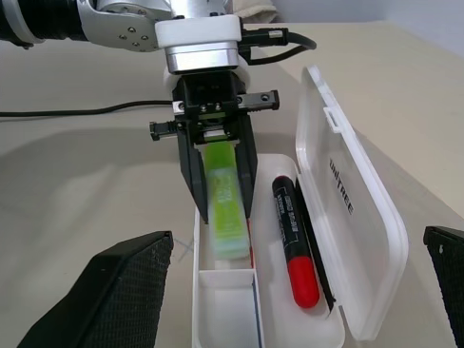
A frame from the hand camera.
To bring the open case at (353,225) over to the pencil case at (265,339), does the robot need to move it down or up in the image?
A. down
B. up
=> A.
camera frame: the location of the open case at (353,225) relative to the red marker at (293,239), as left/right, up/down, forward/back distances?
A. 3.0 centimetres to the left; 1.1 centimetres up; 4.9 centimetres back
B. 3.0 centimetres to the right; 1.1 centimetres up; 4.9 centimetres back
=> B.
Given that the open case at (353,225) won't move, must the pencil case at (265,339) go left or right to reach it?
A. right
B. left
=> A.
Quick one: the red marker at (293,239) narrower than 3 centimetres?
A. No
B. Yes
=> B.
